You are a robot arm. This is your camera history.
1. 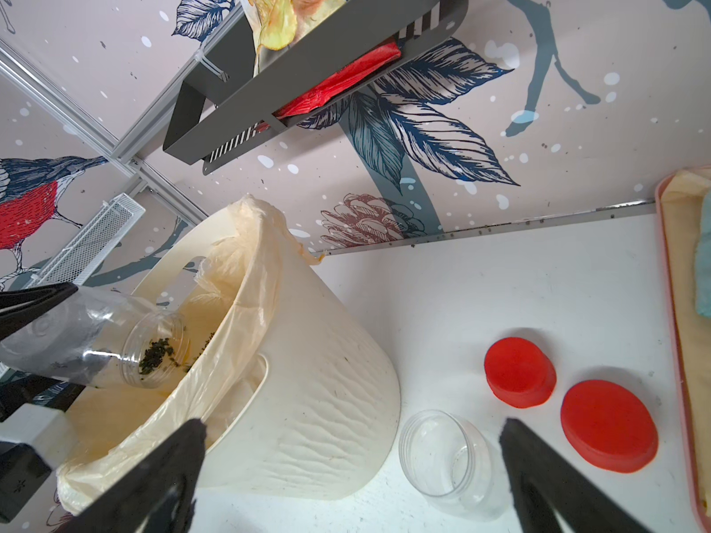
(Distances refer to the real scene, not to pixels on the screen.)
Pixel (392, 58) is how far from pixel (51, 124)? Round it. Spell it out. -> eighty centimetres
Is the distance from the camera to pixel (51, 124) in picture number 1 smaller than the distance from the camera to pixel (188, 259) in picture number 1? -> nope
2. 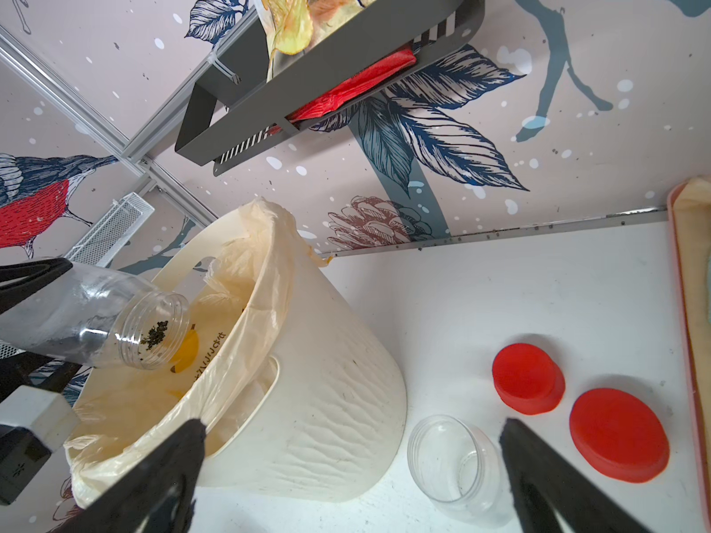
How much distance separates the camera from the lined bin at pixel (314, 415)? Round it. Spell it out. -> twenty-seven centimetres
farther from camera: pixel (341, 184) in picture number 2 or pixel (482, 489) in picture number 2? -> pixel (341, 184) in picture number 2
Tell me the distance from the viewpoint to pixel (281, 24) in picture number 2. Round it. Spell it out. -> twenty-eight centimetres
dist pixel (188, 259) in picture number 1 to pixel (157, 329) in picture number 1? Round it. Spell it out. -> seventeen centimetres
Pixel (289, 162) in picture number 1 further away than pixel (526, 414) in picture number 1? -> yep
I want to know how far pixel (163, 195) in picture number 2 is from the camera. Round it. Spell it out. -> seventy-eight centimetres
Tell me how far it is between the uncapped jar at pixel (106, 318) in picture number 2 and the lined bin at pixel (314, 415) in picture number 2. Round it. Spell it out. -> eighteen centimetres
